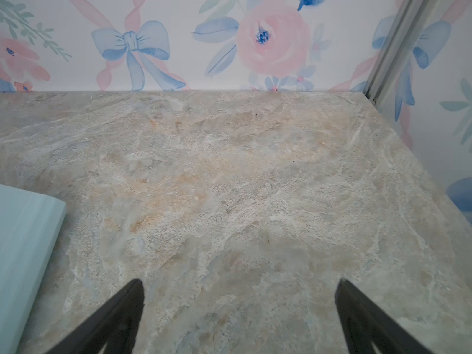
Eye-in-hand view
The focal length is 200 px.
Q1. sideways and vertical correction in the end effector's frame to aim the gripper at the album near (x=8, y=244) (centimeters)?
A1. Left 21.1 cm, down 4.2 cm

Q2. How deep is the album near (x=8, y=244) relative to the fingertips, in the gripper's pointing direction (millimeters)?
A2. Roughly 69 mm

